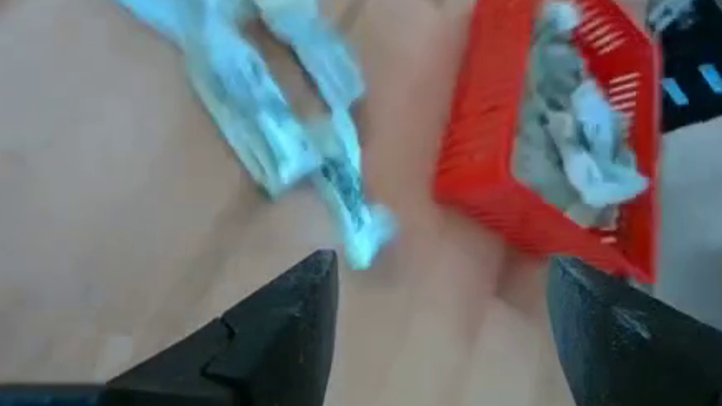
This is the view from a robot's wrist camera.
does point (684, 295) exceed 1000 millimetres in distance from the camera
Yes.
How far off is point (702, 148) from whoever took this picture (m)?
Roughly 2.851 metres.
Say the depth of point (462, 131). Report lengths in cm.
Roughly 24.0 centimetres.
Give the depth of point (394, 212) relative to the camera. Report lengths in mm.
Roughly 234 millimetres.
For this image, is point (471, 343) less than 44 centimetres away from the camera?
Yes.
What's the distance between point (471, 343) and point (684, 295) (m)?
Roughly 2.564 metres.
